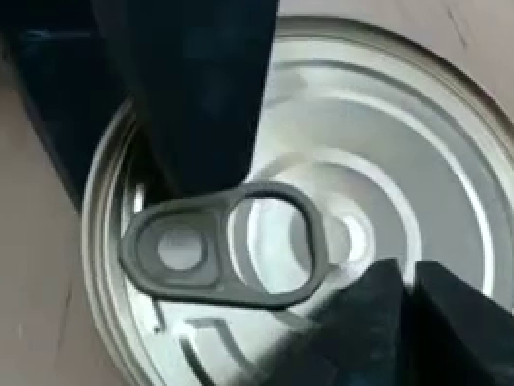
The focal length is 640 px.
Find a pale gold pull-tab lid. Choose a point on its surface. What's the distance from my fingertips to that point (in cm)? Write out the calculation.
Where the fingertips would meet: at (399, 300), depth ≈ 10.9 cm
Pale gold pull-tab lid: at (176, 262), depth ≈ 10.4 cm
Ahead = object depth − fingertip depth = 10.4 − 10.9 = -0.5 cm
Right of the fingertips ≈ -3.7 cm
Down from the fingertips ≈ -0.7 cm
Distance = √(ahead² + right² + down²) = √((-0.5)² + (-3.7)² + (-0.7)²) = 3.8 cm
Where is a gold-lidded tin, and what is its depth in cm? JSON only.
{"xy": [388, 139], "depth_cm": 12.1}
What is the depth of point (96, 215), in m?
0.105
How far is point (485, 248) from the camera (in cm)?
11.6
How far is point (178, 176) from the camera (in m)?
0.103
